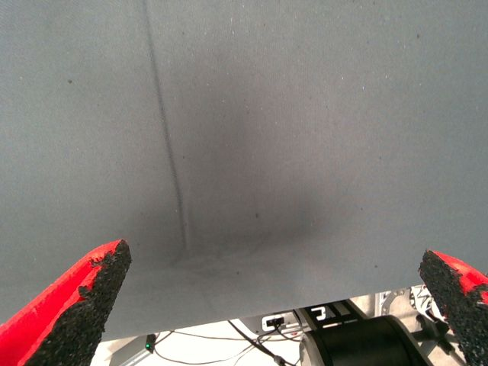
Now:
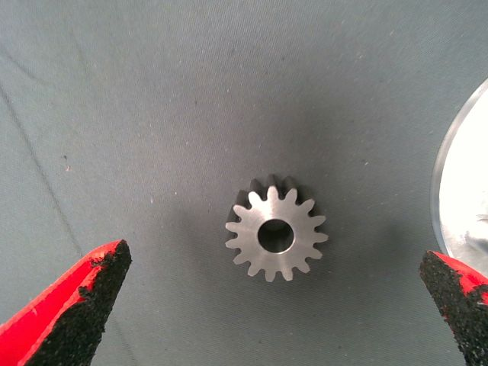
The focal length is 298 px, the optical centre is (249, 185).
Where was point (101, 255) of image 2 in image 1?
on the gripper
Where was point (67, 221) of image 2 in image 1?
out of view
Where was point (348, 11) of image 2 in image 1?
out of view
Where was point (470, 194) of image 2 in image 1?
out of view
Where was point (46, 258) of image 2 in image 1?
out of view
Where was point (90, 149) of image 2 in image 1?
out of view
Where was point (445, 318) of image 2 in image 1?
on the gripper
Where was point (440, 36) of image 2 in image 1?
out of view
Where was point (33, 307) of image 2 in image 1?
on the gripper
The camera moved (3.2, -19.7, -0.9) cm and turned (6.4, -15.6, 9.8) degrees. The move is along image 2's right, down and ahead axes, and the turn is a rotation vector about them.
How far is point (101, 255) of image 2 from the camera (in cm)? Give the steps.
Match in image 1: it moves with the camera, so can't triangulate
Depth ≈ 8.3 cm
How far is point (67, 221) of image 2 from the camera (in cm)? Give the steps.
Match in image 1: out of view, so can't triangulate
Depth ≈ 14.9 cm
